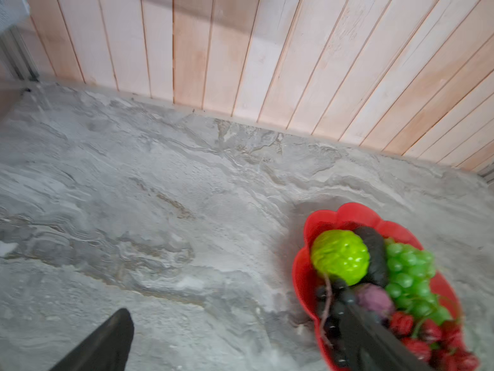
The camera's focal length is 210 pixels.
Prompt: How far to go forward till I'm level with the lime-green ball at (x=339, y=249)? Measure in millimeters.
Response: 162 millimeters more.

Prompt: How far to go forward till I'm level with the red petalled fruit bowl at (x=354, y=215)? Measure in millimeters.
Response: 245 millimeters more.

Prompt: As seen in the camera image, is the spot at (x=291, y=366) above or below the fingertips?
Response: The spot at (x=291, y=366) appears below the fingertips in the camera image.

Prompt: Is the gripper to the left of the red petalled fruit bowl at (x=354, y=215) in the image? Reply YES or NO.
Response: YES.

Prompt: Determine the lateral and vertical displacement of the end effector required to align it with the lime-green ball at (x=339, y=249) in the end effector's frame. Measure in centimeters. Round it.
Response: Move 14 centimeters right and 10 centimeters down.

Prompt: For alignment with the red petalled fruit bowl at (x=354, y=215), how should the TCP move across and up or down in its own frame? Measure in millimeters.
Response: Move 202 millimeters right and 100 millimeters down.

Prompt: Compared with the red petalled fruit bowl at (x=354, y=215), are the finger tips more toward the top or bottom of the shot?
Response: The finger tips are nearer the bottom of the shot than the red petalled fruit bowl at (x=354, y=215).

